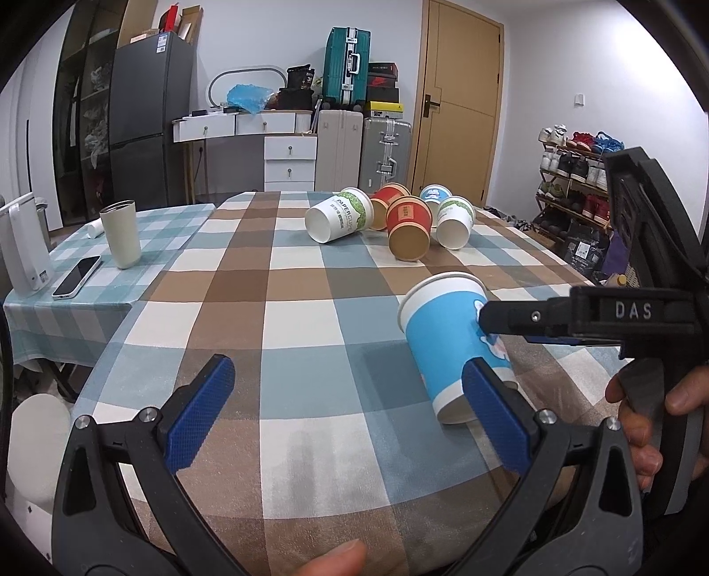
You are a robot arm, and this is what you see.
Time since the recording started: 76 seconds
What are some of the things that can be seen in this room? There are paper cups, a phone, suitcases, a fridge, a door and a rack of shoes.
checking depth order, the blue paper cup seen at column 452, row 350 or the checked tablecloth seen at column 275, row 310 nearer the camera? The blue paper cup
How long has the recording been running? The recording has been running for 76 seconds.
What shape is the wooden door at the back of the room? The door is a tall rectangle.
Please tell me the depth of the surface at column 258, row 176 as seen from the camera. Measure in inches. 86.7 inches
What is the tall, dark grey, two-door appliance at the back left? A fridge
